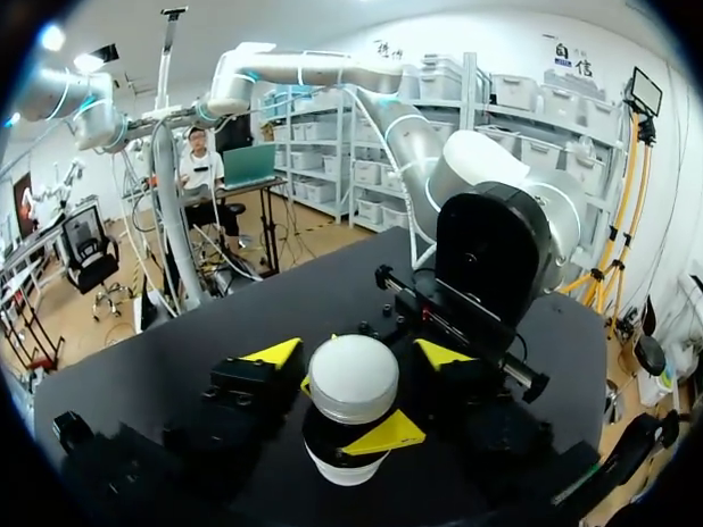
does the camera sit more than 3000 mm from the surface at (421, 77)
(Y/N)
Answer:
N
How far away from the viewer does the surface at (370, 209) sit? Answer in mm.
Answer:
Approx. 2291 mm
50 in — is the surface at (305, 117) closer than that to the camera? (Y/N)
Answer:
N
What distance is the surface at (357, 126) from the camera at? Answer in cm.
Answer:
Approx. 207.3 cm
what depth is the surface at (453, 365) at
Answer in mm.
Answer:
Approx. 81 mm
